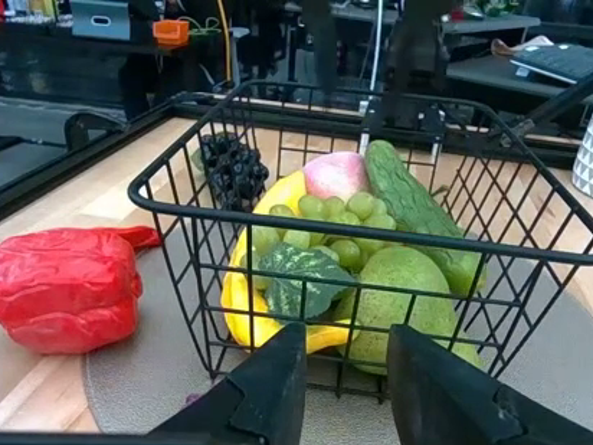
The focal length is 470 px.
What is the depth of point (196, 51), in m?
2.407
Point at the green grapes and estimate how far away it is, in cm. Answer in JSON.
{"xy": [347, 254], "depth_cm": 29.8}
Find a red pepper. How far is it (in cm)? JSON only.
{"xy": [59, 288], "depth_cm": 27.5}
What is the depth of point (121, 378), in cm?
28.9
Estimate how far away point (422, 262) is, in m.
0.281
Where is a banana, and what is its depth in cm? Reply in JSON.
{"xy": [236, 294], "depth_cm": 29.0}
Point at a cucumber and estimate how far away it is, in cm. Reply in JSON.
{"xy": [409, 202], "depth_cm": 34.2}
